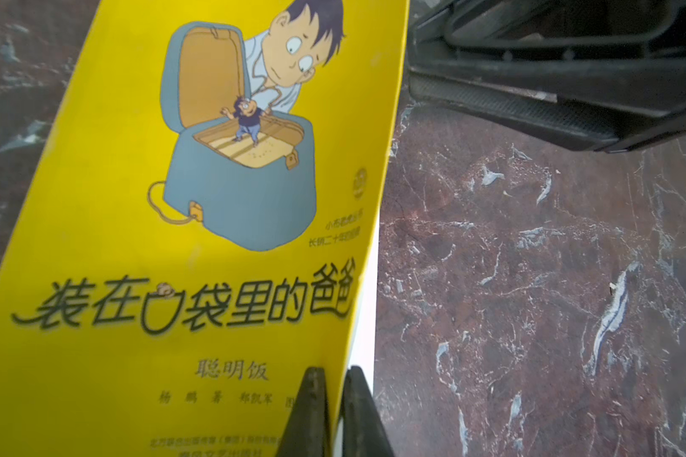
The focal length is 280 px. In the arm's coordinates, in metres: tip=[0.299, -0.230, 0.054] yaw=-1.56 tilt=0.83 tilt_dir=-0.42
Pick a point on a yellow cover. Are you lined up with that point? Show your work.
Yellow cover: pixel (176, 289)
Spot straight below the gripper: (295, 356)
Error right in the image ≈ -0.052 m
Error up in the image ≈ 0.028 m
Image right, in the arm's axes = (cos(yaw), sin(yaw)) = (cos(-1.56), sin(-1.56)) = (0.011, -1.000)
Image up, in the arm's axes = (-sin(yaw), cos(yaw)) = (1.000, 0.011)
Move = error right · image right + error up · image up = -0.052 · (0.011, -1.000) + 0.028 · (1.000, 0.011) = (0.027, 0.052) m
New position = tip + move = (0.299, -0.230) + (0.027, 0.052) = (0.326, -0.178) m
Distance to move = √(0.027² + 0.052²) = 0.059 m
Lined up (within 0.02 m)? 0.059 ≥ 0.02, so no
